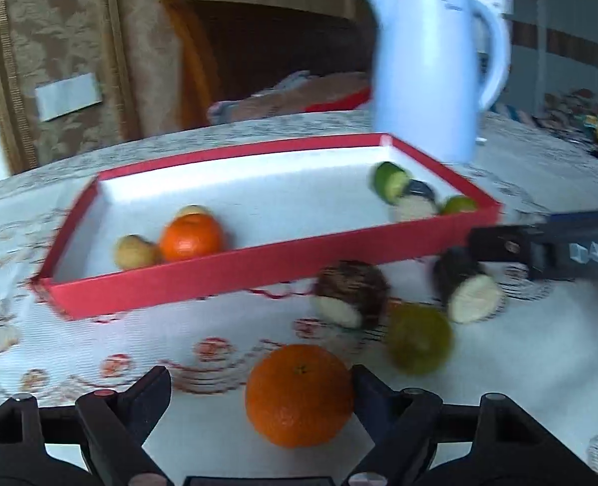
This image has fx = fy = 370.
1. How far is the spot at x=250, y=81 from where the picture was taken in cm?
133.2 cm
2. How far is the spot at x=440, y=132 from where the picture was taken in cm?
42.7 cm
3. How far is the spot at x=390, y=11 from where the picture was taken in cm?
38.7 cm
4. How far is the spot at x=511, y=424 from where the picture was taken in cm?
7.7 cm
